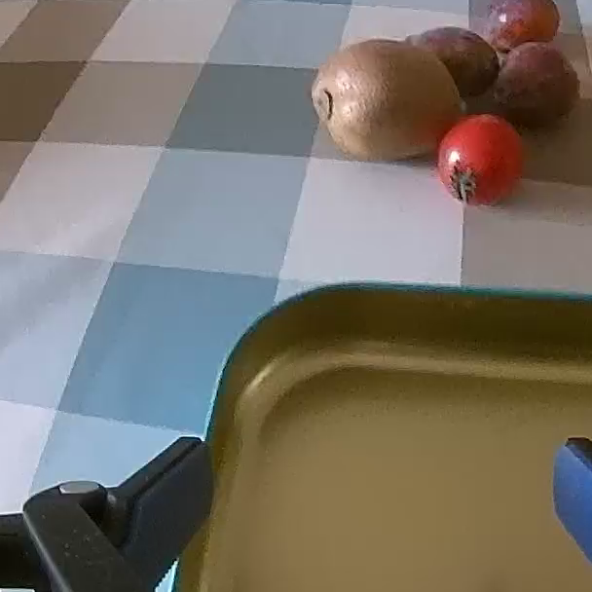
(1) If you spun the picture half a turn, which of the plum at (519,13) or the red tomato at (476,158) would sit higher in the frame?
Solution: the red tomato
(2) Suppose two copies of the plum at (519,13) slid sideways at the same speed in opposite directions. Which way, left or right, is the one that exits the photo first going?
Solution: right
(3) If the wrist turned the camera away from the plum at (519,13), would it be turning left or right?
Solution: left
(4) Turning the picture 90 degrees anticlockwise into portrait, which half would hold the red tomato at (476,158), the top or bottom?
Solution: top
